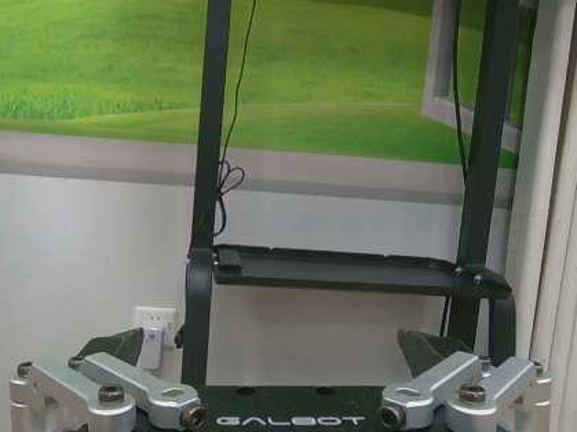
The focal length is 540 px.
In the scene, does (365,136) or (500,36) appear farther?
(365,136)

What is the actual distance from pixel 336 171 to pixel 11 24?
706mm

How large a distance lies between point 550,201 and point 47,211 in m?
0.980

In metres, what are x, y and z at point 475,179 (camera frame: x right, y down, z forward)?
(0.351, -0.069, 1.049)

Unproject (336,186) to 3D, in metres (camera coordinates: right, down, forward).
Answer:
(0.097, -0.061, 1.127)

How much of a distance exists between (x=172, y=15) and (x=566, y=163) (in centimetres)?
79.6

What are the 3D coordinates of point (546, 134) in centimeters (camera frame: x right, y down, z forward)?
(47.3, -15.2, 103.3)

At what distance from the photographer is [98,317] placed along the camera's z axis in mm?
1096

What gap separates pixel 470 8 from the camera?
3.657 feet

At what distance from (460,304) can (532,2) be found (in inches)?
24.70

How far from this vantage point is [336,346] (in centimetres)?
117.1

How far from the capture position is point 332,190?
1128 mm

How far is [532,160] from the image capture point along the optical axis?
1.066 meters

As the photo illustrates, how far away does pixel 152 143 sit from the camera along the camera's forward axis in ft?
3.501

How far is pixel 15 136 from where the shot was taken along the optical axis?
103.0cm

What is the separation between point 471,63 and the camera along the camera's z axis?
112.9cm

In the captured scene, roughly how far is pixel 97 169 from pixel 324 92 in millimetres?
484

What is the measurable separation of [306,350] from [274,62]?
605 millimetres

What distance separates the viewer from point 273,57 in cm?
107.7

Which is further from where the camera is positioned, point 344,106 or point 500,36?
point 344,106
